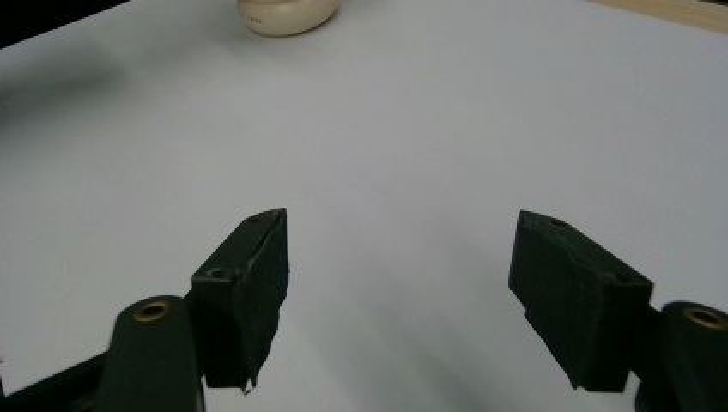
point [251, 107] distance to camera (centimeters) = 30
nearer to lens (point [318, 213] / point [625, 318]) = point [625, 318]
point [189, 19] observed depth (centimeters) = 43
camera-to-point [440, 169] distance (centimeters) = 23
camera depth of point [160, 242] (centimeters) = 23
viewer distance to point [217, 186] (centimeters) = 25
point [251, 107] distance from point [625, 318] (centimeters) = 29
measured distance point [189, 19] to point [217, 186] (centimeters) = 29
